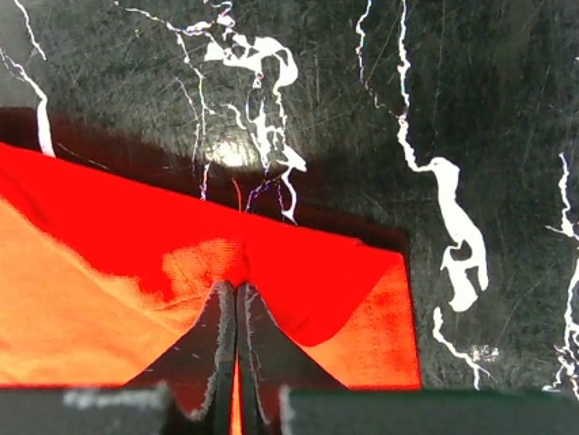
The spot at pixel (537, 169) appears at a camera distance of 159 millimetres.
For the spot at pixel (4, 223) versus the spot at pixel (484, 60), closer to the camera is the spot at pixel (484, 60).
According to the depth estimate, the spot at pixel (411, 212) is 173 millimetres from the camera.
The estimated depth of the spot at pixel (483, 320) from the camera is 179 millimetres.
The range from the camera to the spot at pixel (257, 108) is 174 millimetres.
